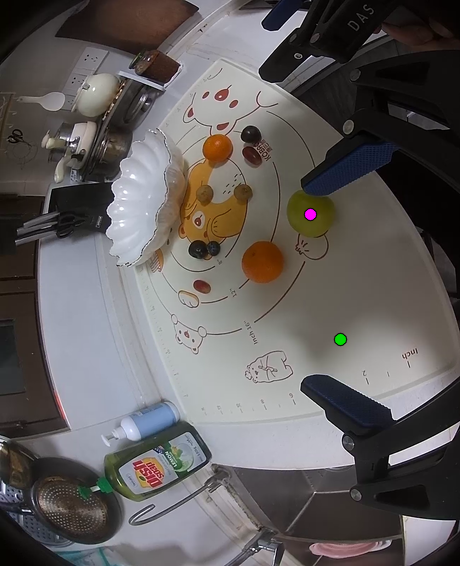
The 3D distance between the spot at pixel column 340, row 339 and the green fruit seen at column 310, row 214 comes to 13 centimeters.
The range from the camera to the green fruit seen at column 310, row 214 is 19 centimeters.
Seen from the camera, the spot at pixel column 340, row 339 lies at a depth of 21 centimeters.
